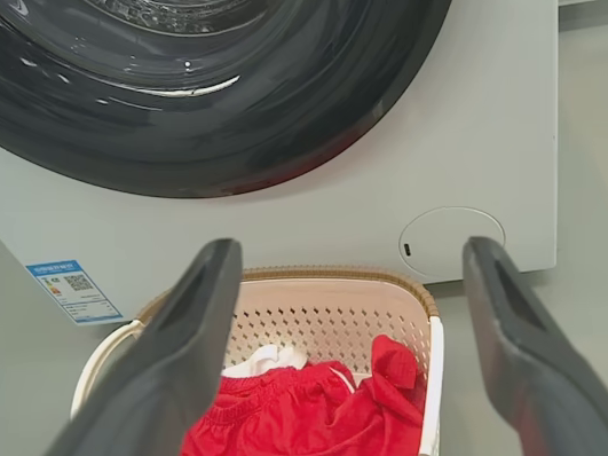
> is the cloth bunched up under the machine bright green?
No, the bunched-up cloth is mostly red, with a bit of white.
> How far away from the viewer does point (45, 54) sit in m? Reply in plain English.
The depth is 0.506 meters.
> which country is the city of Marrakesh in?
Morocco
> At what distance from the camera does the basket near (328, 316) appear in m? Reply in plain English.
I'd estimate 0.547 meters.
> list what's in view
washing machine, laundry basket, clothes, sticker with QR code, gripper fingers
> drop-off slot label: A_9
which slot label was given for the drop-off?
The drop-off slot label is A_9.
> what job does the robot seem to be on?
handling laundry at a washer
